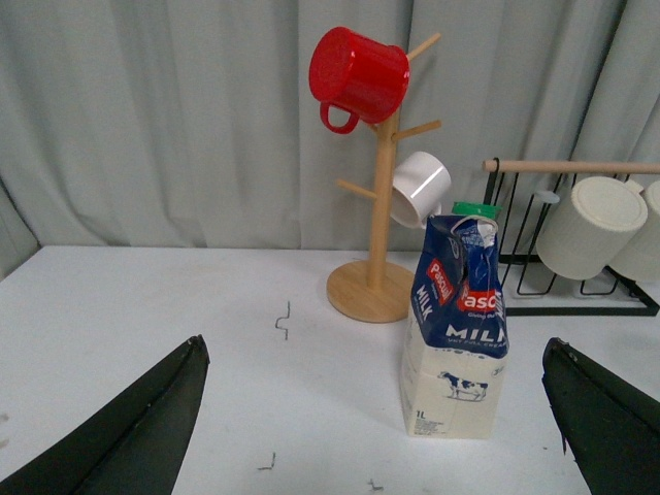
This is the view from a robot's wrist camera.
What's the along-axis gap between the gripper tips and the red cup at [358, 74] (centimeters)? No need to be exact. about 30 cm
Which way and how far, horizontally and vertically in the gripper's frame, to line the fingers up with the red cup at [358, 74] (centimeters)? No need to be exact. 2 cm to the right, 3 cm up
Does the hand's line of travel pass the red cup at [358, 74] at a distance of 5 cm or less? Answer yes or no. yes
